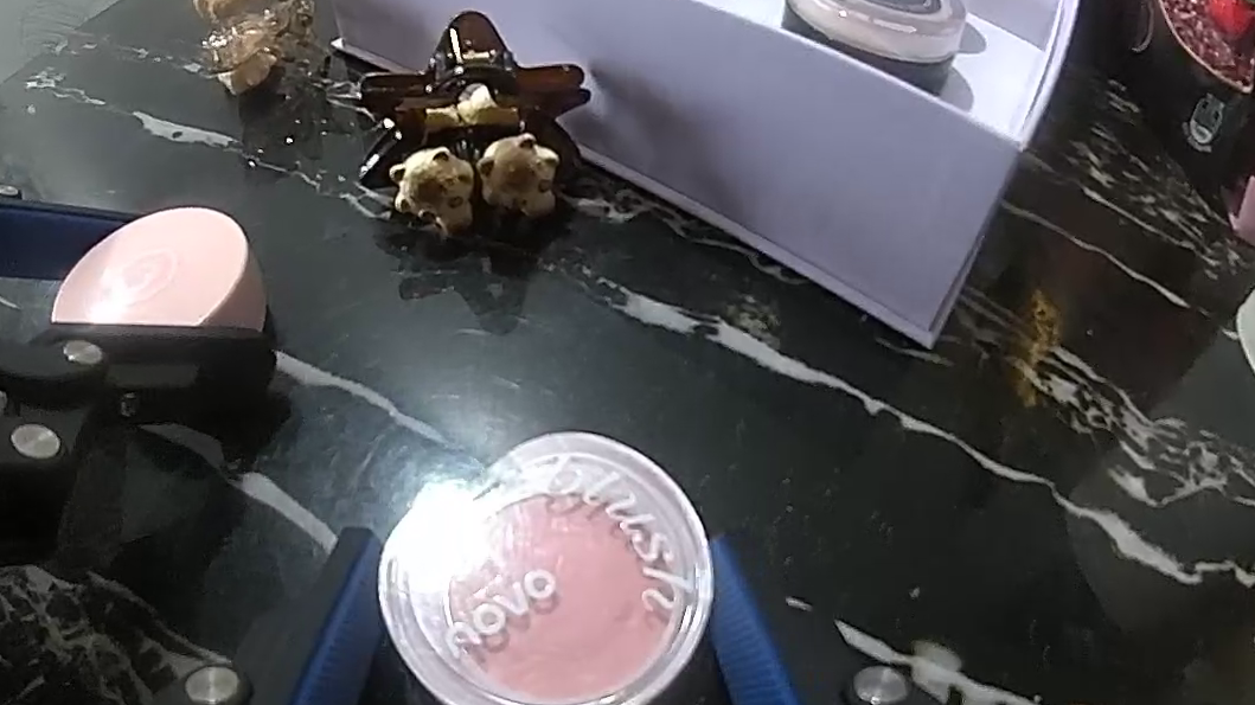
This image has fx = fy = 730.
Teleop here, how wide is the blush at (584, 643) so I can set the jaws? 2.7 centimetres
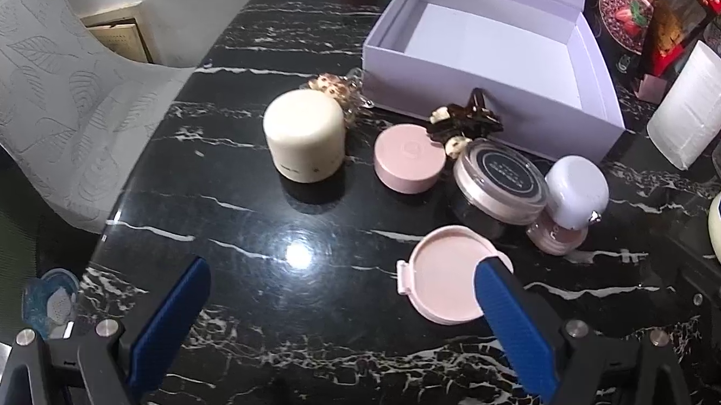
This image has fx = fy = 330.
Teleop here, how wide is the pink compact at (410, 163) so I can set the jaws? 5.0 centimetres
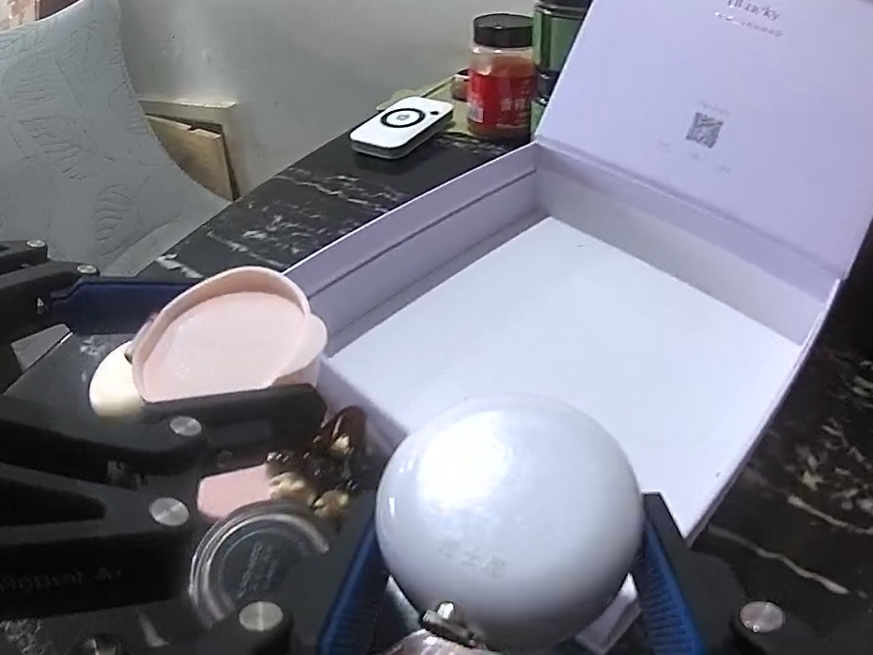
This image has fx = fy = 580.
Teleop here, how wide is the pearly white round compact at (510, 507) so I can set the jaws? 4.8 centimetres
